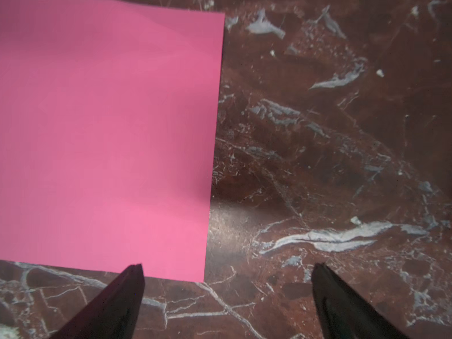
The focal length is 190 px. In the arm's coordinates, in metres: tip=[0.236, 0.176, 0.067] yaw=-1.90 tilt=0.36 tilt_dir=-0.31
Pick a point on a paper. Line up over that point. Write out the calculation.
Paper: pixel (90, 138)
Where the gripper would land: (227, 224)
Gap right in the image ≈ -0.104 m
Gap up in the image ≈ 0.063 m
Image right, in the arm's axes = (cos(yaw), sin(yaw)) = (cos(-1.90), sin(-1.90)) = (-0.323, -0.946)
Image up, in the arm's axes = (-sin(yaw), cos(yaw)) = (0.946, -0.323)
Move = gap right × image right + gap up × image up = -0.104 × (-0.323, -0.946) + 0.063 × (0.946, -0.323) = (0.093, 0.078) m
Goal = tip + move = (0.236, 0.176) + (0.093, 0.078) = (0.329, 0.254) m
Distance to move = √(0.093² + 0.078²) = 0.121 m
Lined up to begin with (within 0.02 m)? 0.121 ≥ 0.02, so no
